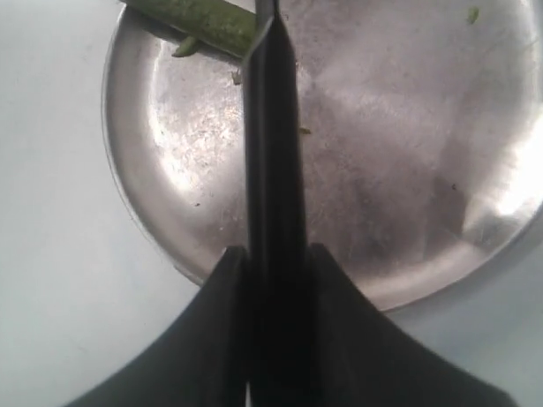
- depth check: the spot at pixel column 97, row 263 vs the spot at pixel column 541, row 124, which is farther
- The spot at pixel column 97, row 263.
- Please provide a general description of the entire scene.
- A round, shiny metal dish rests on a plain, pale surface. A long green vegetable lies near the upper left of the dish, and a few small green scraps are scattered on it. A long black object extends vertically through the middle of the view, with dark, blurred parts near the bottom edge.
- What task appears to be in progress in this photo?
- Preparing or handling a green vegetable
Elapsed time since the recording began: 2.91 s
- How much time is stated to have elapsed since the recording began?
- The stated elapsed time is 2.91 seconds.
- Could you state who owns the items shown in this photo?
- The photo does not reveal who owns these items, so I cannot tell.
- What's the depth of the vegetable at column 192, row 11 in this frame? In centimetres, please. Round it.
- 25 cm.
- For my depth test, please say which of the spot at pixel column 404, row 162 and the spot at column 273, row 169 is the farther object.
- The spot at pixel column 404, row 162.
